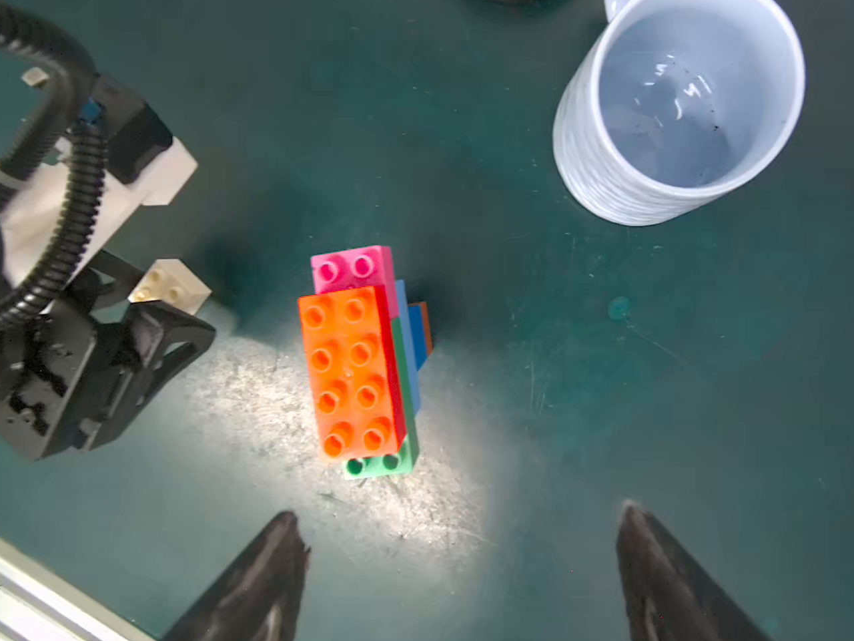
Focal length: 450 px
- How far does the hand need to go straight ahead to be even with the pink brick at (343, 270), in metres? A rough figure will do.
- ~0.12 m
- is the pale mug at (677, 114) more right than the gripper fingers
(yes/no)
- yes
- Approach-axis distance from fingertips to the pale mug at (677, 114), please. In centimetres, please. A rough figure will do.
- ~23 cm
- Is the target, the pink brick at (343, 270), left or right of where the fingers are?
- left
